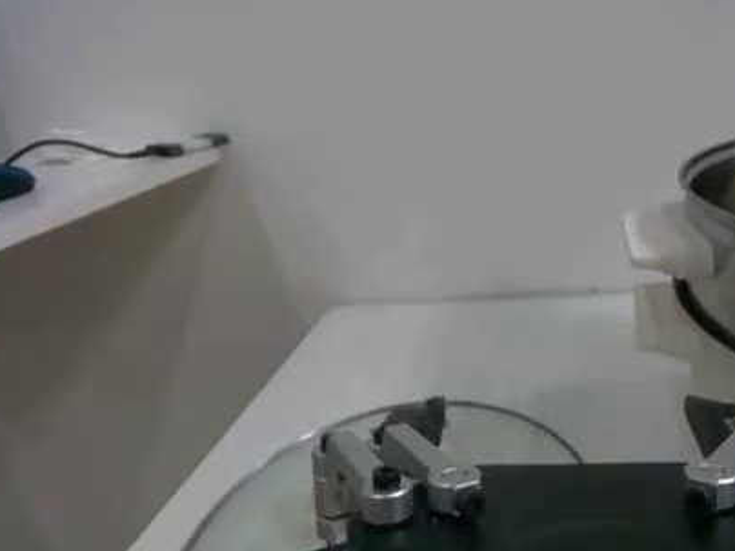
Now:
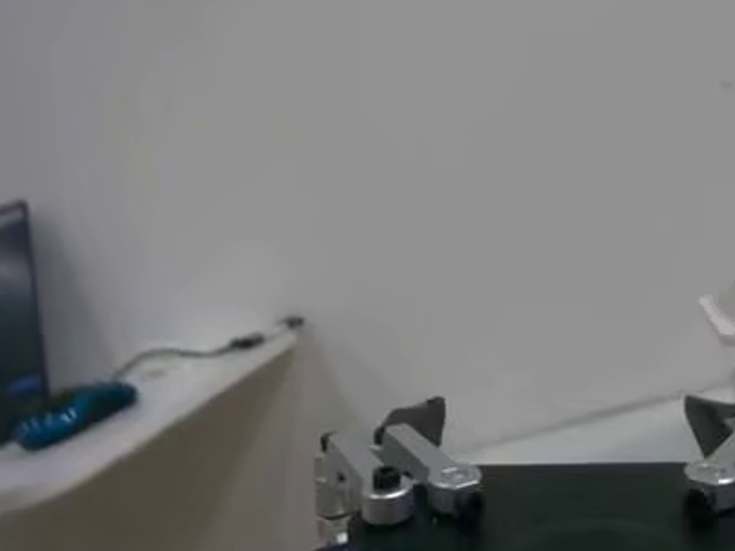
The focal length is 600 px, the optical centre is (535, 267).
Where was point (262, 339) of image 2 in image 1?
[181, 150]
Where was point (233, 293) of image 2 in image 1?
[154, 94]
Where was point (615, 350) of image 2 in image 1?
[540, 237]
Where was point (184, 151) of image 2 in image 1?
out of view
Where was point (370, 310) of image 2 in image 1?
[301, 144]
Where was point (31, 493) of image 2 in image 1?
out of view
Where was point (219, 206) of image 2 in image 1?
out of view
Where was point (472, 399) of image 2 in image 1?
[391, 254]
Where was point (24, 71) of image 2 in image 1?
out of view
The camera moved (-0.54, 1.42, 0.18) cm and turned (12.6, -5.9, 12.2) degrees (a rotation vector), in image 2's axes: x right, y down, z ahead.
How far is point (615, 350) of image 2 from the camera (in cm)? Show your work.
Match in image 1: (540, 237)
Lens distortion: small
Without the rotation = (540, 237) rotated by (-12.6, 5.9, -12.2) degrees = (610, 362)
Shift in y = 362 - 350 = 12 px
Pixels from centre = 362 - 267 = 95 px
Depth = (focal length × move down - pixels from centre × move ahead) / shift = (600 × 1.42 - 95 × 0.18) / 12 = (852 - 17.1) / 12 = 834.9 / 12 = 69.6 cm
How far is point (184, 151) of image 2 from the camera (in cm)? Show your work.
Match in image 1: out of view, so can't triangulate
Depth by eye ≈ 69.6 cm
